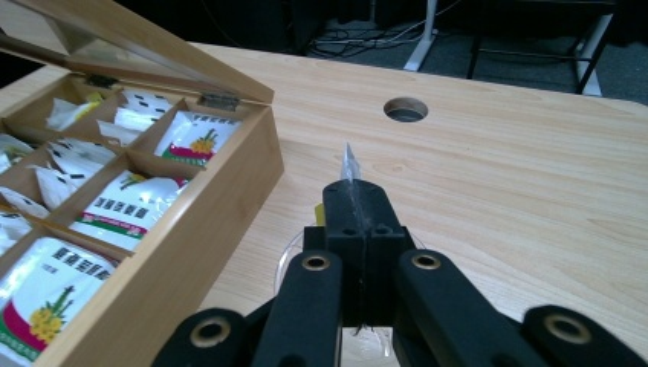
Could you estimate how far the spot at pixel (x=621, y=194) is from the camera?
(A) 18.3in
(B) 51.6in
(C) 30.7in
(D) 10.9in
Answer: (D) 10.9in
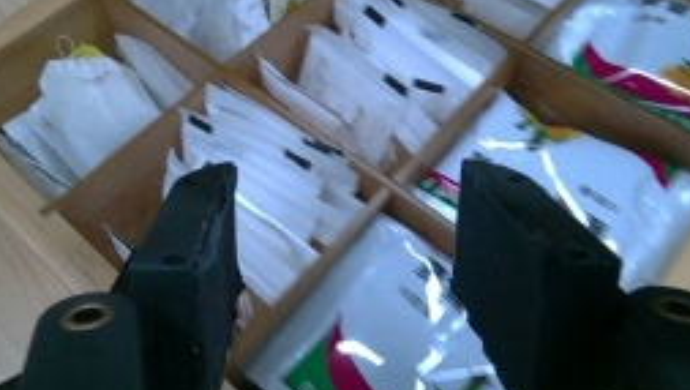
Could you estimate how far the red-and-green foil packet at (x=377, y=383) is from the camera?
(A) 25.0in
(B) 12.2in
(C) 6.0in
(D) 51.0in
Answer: (C) 6.0in
